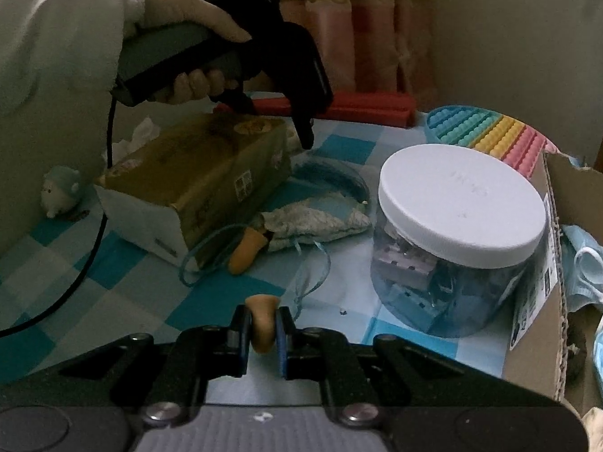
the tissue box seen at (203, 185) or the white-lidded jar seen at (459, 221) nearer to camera The white-lidded jar.
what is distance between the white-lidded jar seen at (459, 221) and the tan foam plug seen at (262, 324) 9.9 cm.
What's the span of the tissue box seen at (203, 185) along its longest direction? 15.9 cm.
